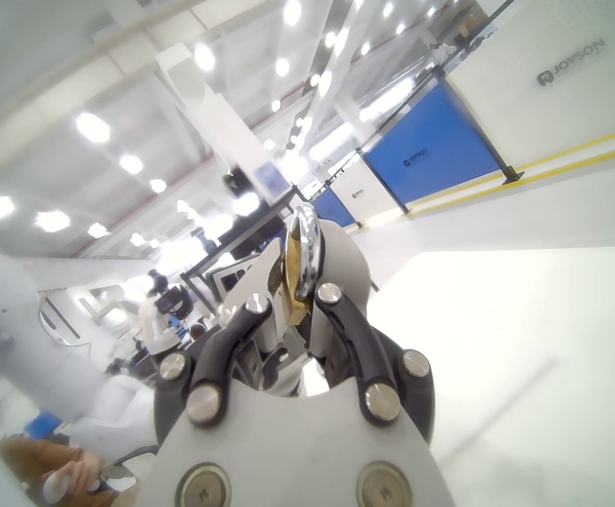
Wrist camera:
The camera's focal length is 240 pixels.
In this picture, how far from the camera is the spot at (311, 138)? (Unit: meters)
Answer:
6.73 m.
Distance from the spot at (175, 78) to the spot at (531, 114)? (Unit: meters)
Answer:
4.07 m.
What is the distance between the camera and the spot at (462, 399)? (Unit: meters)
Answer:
0.31 m.
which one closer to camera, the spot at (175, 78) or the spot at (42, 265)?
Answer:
The spot at (175, 78).
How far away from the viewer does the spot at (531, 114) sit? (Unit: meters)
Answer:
1.55 m.
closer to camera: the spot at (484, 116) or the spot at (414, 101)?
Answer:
The spot at (484, 116).
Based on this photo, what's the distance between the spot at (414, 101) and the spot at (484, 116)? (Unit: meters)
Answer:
0.66 m.
